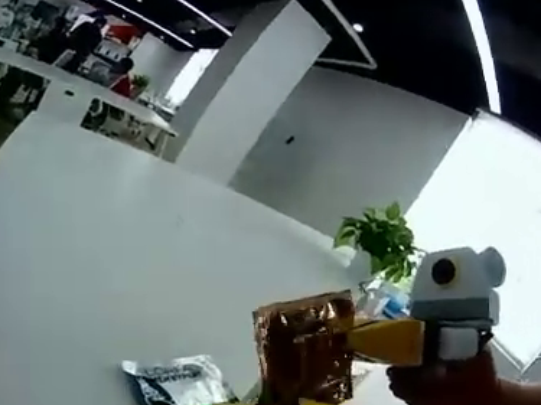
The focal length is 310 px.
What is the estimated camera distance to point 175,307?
379mm

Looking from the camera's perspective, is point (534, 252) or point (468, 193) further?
point (468, 193)

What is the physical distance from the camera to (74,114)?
6.118 ft

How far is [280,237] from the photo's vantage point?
111.4cm

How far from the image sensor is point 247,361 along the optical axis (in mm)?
361

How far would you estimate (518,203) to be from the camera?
1.962m

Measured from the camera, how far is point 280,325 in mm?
129

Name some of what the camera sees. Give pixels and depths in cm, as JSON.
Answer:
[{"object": "brown packet", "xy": [305, 345], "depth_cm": 12.9}, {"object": "table", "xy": [72, 286], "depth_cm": 29.2}]

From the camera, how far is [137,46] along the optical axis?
4966mm

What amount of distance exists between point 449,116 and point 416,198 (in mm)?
955

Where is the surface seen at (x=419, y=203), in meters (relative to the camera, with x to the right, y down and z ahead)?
(1.339, -0.031, 2.540)

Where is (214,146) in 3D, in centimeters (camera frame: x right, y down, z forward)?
(-55.2, -57.0, 297.3)

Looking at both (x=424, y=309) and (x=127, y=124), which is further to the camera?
(x=127, y=124)

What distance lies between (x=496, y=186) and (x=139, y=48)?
19.683ft

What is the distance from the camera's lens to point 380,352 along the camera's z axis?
134mm

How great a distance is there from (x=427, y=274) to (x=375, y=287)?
1088 mm

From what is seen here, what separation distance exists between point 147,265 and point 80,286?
13.8 centimetres

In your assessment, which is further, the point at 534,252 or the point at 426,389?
the point at 534,252
